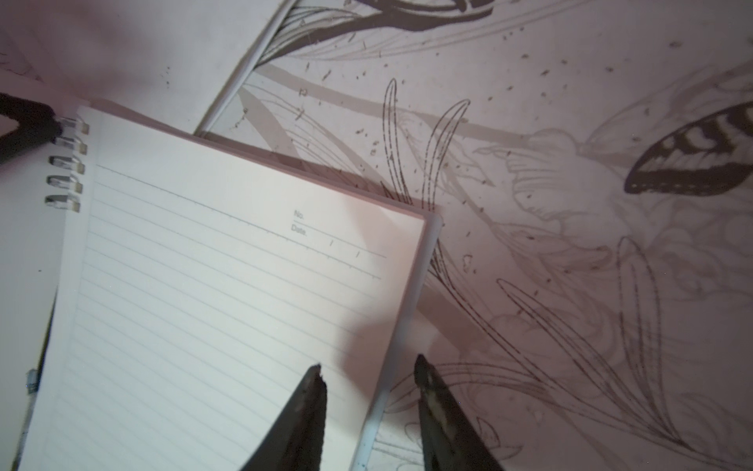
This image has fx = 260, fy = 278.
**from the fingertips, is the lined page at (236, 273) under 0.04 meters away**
nope

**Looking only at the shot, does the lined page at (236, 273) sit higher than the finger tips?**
yep

